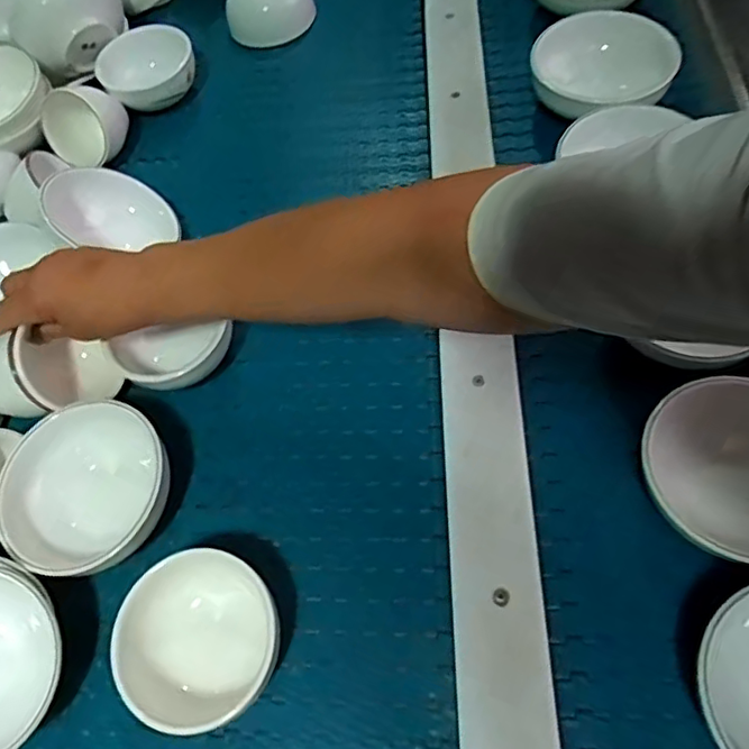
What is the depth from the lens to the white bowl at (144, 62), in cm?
69.1
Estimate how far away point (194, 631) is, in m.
0.385
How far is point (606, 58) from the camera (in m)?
0.573
